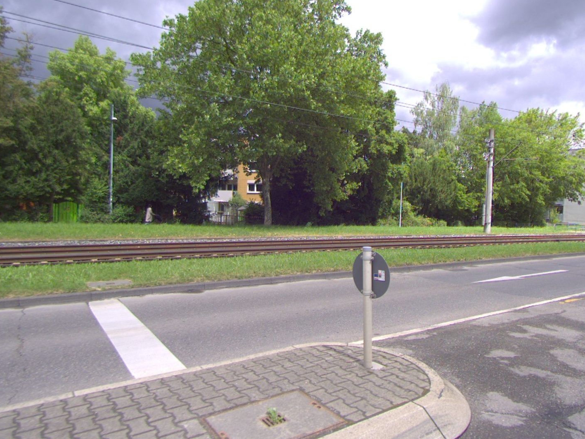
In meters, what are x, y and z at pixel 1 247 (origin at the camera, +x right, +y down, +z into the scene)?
(-10.16, 0.93, 14.12)

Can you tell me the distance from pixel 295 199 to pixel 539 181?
39.1m

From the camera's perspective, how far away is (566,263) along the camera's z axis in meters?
13.1

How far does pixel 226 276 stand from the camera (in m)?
8.18

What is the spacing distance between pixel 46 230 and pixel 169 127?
1255 cm

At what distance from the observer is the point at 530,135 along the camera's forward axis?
60.0m

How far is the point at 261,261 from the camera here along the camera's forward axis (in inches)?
375

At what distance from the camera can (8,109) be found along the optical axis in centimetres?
2397

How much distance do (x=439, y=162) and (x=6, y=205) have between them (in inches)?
1757

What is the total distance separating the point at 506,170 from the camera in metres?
57.2

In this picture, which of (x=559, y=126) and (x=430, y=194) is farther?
(x=559, y=126)

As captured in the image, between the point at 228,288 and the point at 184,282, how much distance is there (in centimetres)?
84

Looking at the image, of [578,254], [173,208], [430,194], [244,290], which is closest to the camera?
[244,290]

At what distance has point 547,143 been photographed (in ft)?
183

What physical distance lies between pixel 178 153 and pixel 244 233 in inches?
276

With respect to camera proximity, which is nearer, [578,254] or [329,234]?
[578,254]

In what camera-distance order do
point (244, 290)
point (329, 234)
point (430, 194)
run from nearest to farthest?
point (244, 290) → point (329, 234) → point (430, 194)

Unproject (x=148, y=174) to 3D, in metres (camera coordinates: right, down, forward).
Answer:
(-10.49, -3.18, 29.49)

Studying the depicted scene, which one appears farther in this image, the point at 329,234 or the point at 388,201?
the point at 388,201

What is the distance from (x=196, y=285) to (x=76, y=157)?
992 inches

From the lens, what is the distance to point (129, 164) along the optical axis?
2876cm

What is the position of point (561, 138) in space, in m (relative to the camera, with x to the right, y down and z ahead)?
(40.09, -11.65, 60.93)

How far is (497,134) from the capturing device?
5128cm
